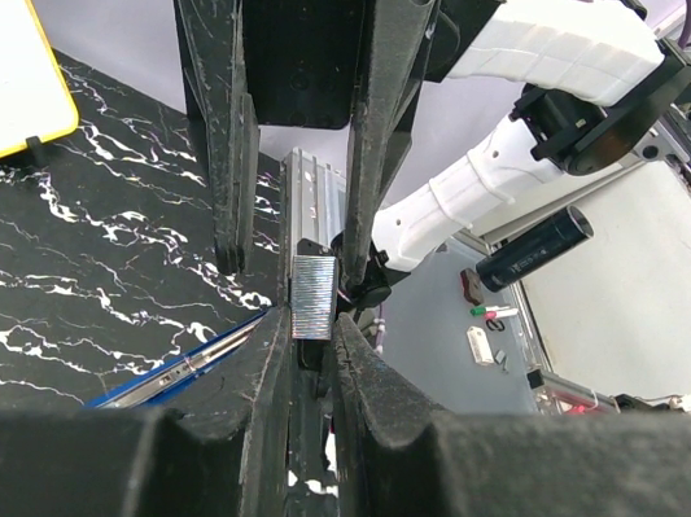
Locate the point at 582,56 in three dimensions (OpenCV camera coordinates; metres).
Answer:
(0.164, -0.140, 0.359)

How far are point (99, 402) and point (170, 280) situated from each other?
0.156 metres

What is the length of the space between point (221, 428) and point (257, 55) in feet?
0.472

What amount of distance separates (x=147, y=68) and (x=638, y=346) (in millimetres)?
2179

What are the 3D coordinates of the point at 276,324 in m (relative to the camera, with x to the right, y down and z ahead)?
(-0.017, 0.016, 0.126)

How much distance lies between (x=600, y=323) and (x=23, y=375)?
2.376 metres

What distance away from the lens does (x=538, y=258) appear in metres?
0.936

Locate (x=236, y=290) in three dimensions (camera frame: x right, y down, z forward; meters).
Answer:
(-0.129, 0.038, 0.596)

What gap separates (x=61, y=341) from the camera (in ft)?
1.426

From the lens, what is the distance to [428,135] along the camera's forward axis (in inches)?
32.63

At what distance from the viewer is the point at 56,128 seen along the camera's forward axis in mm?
515

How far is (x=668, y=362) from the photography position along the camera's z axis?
6.728ft

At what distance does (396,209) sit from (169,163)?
11.60 inches

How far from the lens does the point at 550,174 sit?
476mm

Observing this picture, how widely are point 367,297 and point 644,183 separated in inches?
94.19

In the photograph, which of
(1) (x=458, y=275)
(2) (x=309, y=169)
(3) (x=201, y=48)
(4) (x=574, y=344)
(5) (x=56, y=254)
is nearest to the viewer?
(3) (x=201, y=48)

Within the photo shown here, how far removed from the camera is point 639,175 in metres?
2.512

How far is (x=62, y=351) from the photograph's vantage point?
430mm

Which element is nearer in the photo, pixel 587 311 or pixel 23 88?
pixel 23 88

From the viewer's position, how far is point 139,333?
1.595ft

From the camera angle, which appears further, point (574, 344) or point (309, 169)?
point (574, 344)

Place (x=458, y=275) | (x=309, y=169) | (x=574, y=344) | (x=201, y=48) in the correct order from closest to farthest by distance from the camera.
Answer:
(x=201, y=48)
(x=309, y=169)
(x=458, y=275)
(x=574, y=344)

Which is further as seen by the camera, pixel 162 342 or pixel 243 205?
pixel 162 342
